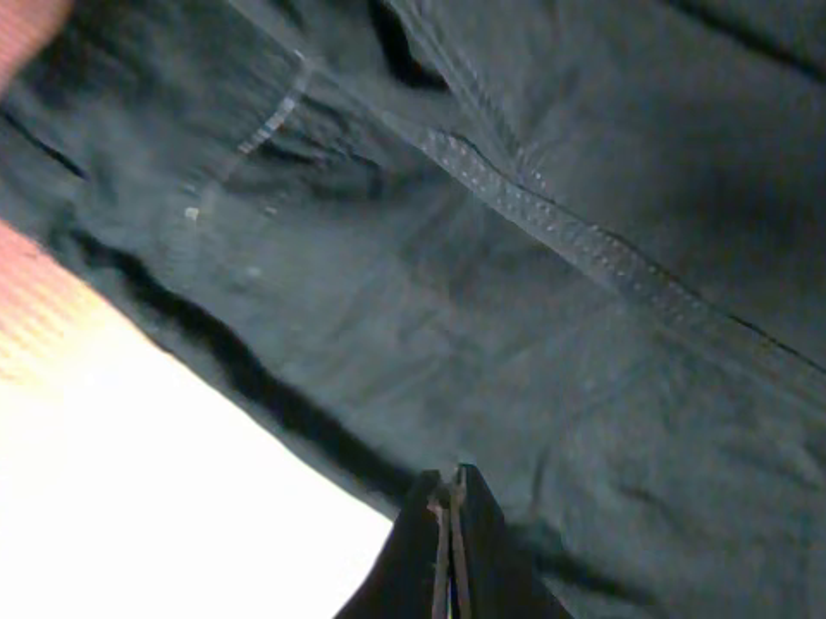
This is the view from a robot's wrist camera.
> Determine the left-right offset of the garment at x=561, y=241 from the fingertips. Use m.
The TCP must translate sideways to align with the garment at x=561, y=241, by 0.042 m right.
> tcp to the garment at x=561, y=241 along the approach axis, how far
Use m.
Measured along the approach axis, the fingertips are short of the garment at x=561, y=241 by 0.121 m.
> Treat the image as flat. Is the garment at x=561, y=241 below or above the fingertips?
The garment at x=561, y=241 appears above the fingertips in the image.
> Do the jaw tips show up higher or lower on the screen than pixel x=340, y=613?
In the frame, the jaw tips appear higher than pixel x=340, y=613.
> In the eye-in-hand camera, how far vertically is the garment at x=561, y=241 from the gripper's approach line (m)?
Relative to where the jaws point in the wrist view, the garment at x=561, y=241 is 0.009 m up.
